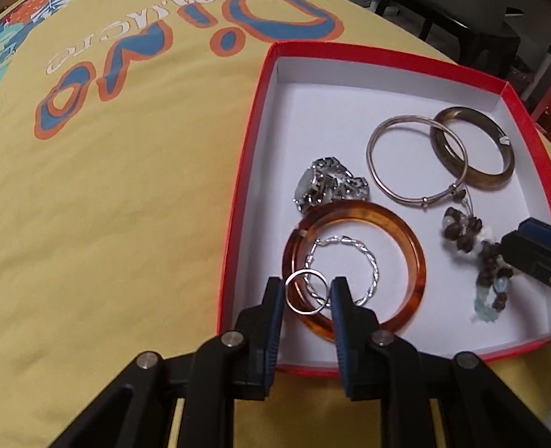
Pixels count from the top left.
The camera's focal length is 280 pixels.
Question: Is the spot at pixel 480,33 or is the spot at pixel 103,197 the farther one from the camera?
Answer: The spot at pixel 480,33

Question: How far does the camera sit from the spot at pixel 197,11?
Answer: 26.8 cm

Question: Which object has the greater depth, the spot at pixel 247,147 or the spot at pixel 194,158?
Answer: The spot at pixel 194,158

